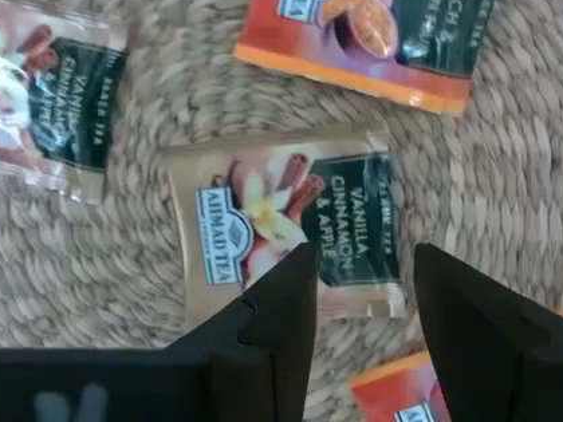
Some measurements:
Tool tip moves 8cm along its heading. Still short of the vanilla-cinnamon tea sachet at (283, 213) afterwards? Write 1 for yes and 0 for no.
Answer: 0
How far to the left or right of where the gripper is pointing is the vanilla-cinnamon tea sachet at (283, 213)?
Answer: Close to 1.0in to the left.
